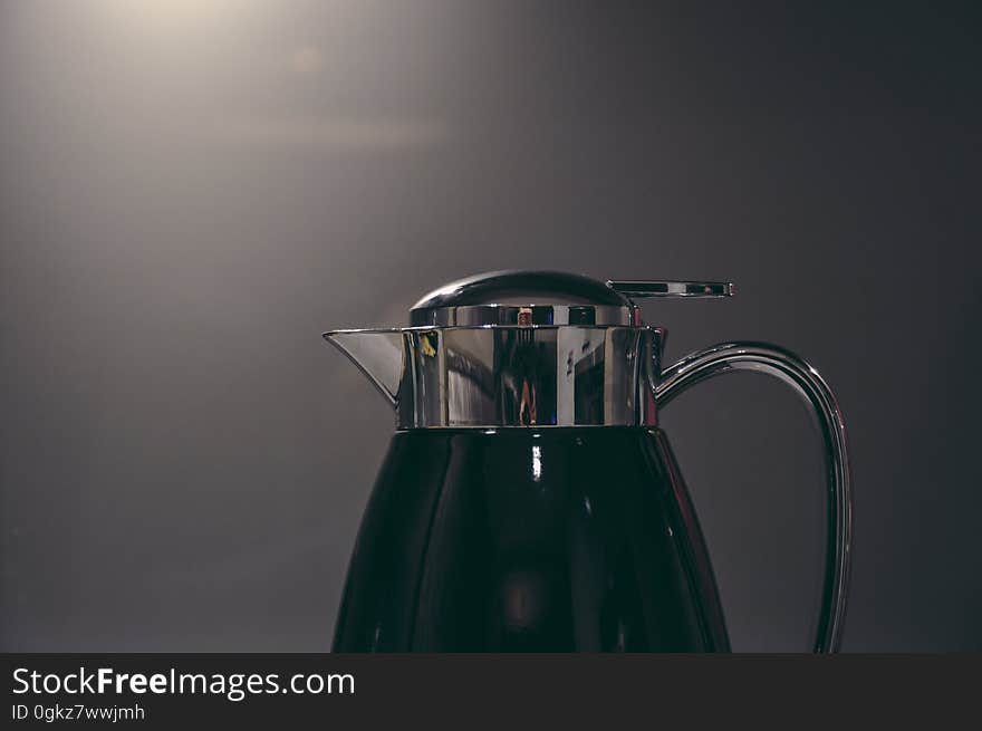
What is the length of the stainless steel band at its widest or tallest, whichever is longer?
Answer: 0.102m
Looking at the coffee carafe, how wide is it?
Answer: 0.148m
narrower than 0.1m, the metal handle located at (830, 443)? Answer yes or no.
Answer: yes
